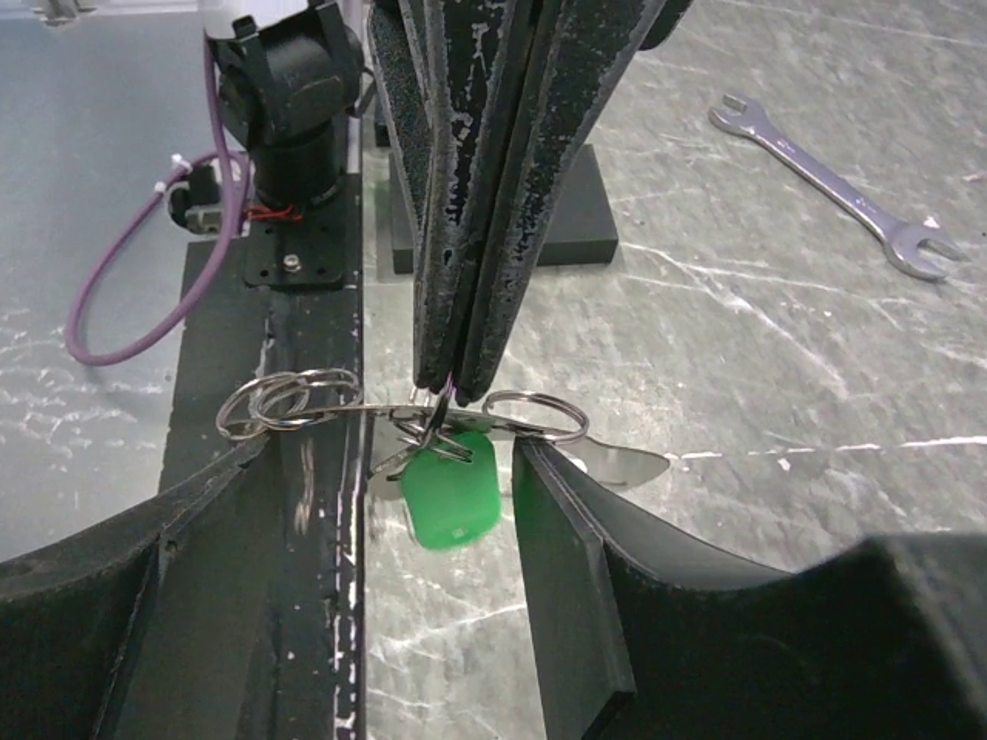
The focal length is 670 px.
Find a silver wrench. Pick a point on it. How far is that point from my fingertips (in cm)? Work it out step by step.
Where the fingertips would meet: at (397, 451), depth ~ 14.9 cm
Silver wrench: at (741, 119), depth ~ 56.1 cm
Forward = object depth - fingertip depth = 56.1 - 14.9 = 41.2 cm
Right of the fingertips ~ 27.4 cm
Down from the fingertips ~ -22.8 cm
Total distance = sqrt(forward**2 + right**2 + down**2) = sqrt(41.2**2 + 27.4**2 + (-22.8)**2) = 54.5 cm
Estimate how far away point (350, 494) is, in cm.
39.5
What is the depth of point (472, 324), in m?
0.104
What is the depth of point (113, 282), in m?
0.478
